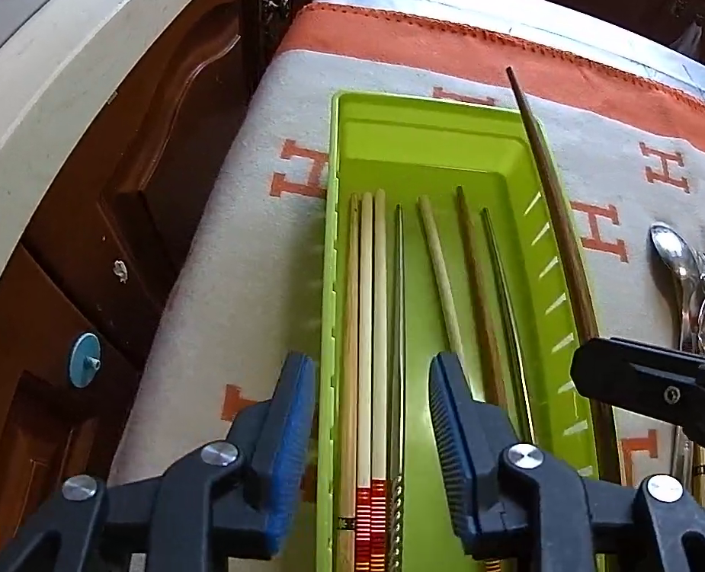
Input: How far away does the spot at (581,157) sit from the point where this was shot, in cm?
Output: Looks like 29.2 cm.
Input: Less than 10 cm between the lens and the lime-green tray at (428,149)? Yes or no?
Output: no
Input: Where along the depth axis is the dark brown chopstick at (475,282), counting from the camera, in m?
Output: 0.234 m, roughly.
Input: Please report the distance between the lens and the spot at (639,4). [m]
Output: That's 0.669 m.
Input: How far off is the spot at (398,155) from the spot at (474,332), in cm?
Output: I'd say 11.0 cm.
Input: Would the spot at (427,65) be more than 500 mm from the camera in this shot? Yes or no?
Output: no
